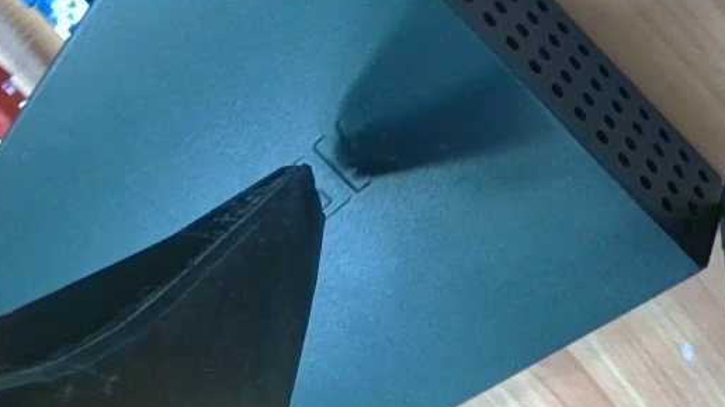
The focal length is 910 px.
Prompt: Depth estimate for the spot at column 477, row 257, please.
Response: 15.5 cm

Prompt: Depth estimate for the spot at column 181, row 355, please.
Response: 9.9 cm

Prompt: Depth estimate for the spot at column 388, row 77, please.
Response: 14.3 cm

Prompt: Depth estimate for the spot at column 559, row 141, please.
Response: 13.6 cm

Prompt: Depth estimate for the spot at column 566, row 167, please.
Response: 13.8 cm

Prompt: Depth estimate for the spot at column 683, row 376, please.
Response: 18.1 cm

